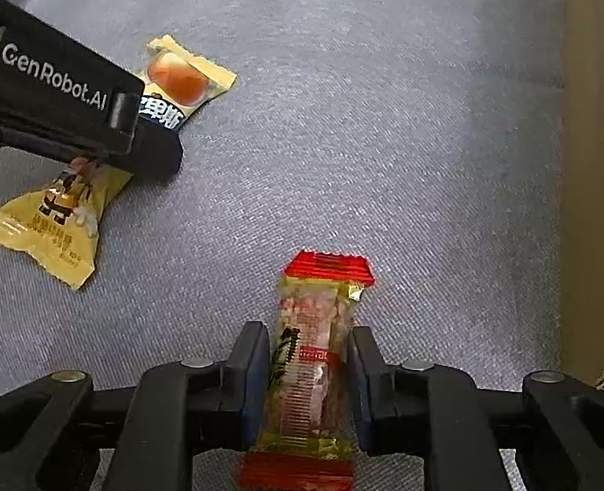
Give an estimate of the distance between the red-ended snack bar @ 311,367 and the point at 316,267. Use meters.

0.028 m

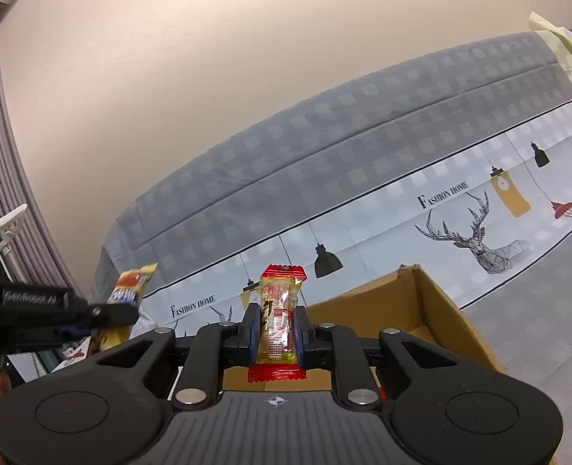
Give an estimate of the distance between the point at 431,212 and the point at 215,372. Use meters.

0.590 m

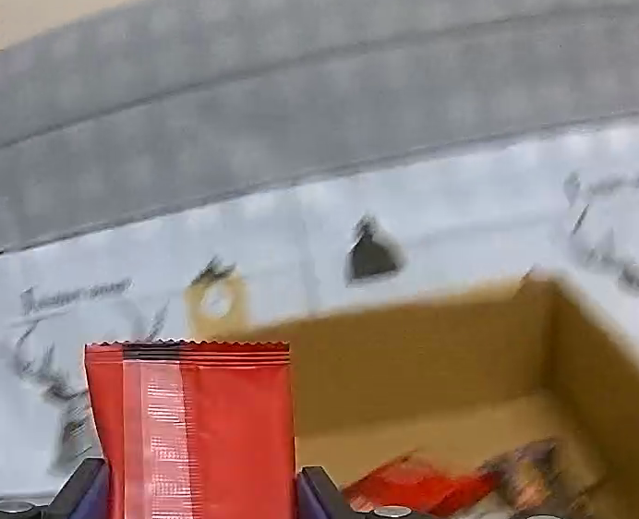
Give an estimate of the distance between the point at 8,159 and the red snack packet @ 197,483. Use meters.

0.737 m

